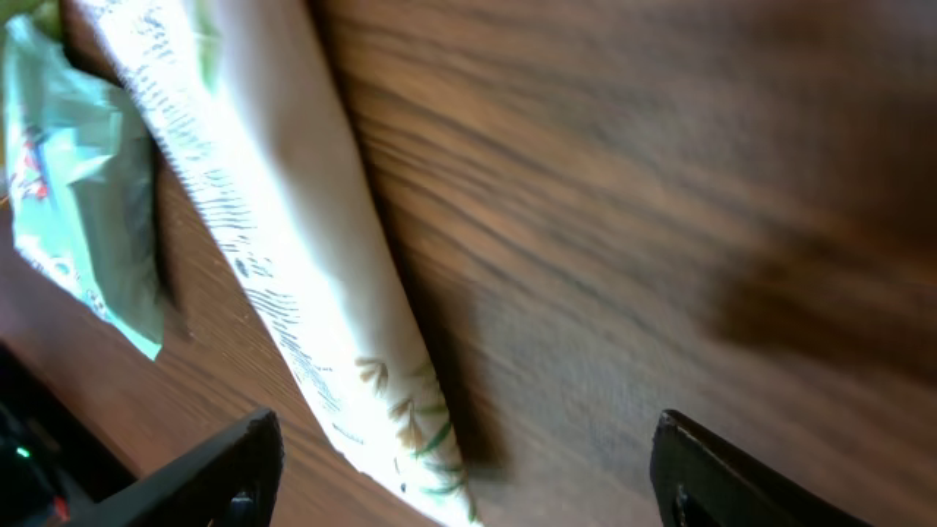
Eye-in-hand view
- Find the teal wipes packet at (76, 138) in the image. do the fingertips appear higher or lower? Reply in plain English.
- In the image, the fingertips appear lower than the teal wipes packet at (76, 138).
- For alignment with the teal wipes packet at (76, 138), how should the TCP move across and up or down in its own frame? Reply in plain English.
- In the end effector's frame, pointing the fingers straight at the teal wipes packet at (76, 138) calls for a shift of 14.5 cm to the left and 4.0 cm up.
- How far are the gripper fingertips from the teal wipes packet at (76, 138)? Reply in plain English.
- Right now, the teal wipes packet at (76, 138) is 18.4 cm from the gripper tips.
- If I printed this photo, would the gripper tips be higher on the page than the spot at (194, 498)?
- Yes.
